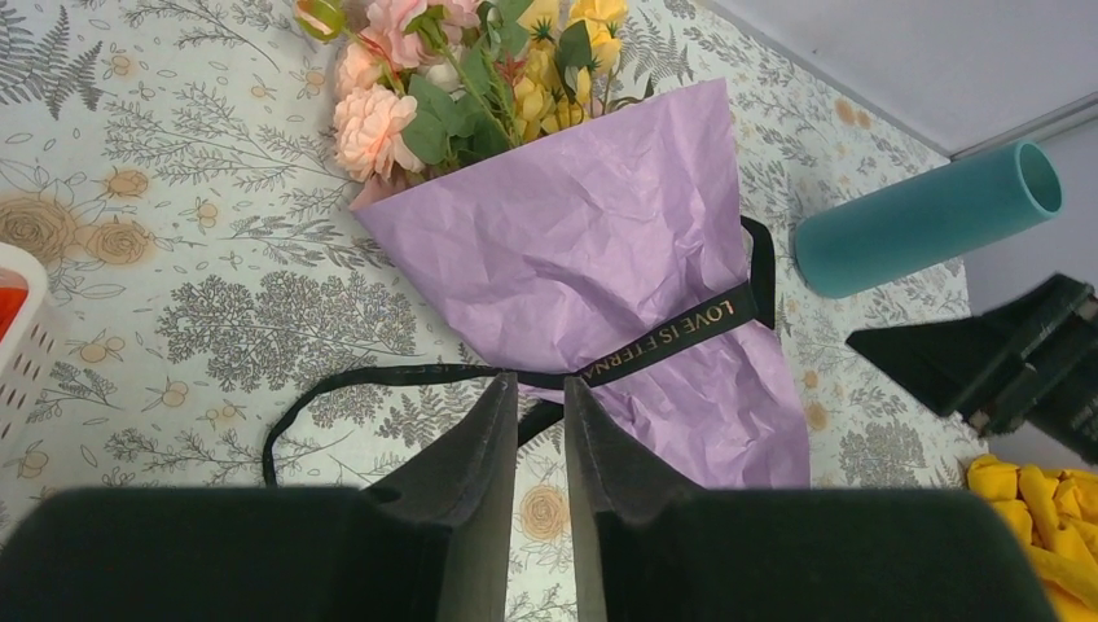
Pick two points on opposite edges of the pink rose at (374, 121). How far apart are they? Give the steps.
Physical size ≈ 5.6 cm
Opposite edges: (371, 87), (380, 175)
Apparent size = √((380 - 371)² + (175 - 87)²) = 88 px
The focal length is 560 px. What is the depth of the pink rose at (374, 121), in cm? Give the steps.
Distance = focal length · physical size / apparent size = 560 · 5.6 / 88 = 35.6 cm
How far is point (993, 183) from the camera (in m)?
0.454
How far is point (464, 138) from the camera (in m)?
0.403
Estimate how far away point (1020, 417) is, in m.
0.313
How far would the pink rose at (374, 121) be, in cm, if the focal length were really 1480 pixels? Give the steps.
Distance = focal length · physical size / apparent size = 1480 · 5.6 / 88 = 94.2 cm
